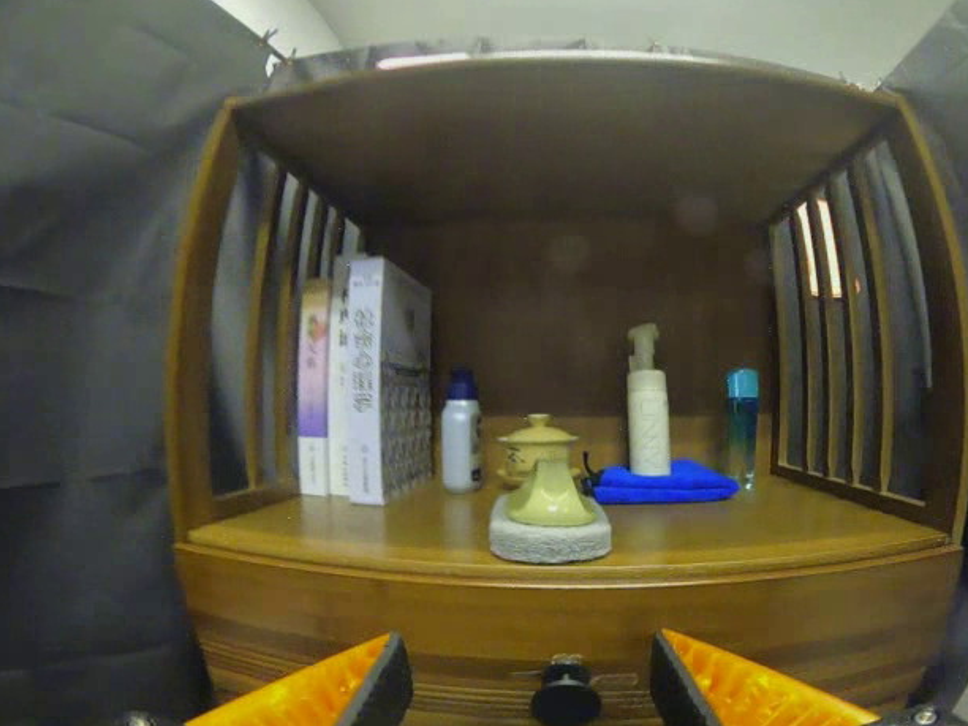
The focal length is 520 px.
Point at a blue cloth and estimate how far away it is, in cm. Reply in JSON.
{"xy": [695, 484], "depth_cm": 45.5}
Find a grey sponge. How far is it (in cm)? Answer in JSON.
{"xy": [525, 544], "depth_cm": 28.8}
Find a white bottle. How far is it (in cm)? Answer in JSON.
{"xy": [462, 402], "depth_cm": 50.8}
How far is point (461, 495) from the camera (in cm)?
48.8
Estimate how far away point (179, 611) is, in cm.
75.8
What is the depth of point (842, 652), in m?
0.255
